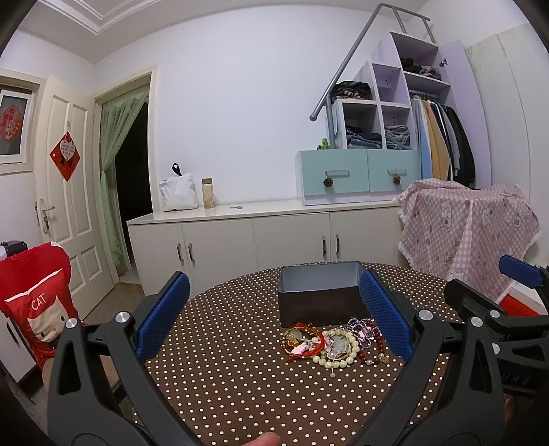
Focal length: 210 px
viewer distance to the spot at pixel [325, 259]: 1.026 metres
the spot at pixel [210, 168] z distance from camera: 1.408 metres
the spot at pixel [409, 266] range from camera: 1.015 metres
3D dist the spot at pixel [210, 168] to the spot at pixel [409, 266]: 1.413 metres
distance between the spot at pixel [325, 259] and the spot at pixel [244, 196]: 0.698 metres
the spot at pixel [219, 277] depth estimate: 1.052 metres
